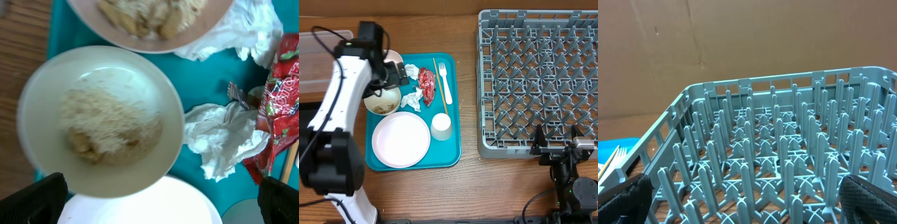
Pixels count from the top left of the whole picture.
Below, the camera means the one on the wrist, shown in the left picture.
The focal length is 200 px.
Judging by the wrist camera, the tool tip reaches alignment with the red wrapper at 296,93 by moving up.
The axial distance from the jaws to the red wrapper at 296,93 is 72 mm.
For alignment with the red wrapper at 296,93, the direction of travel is right.
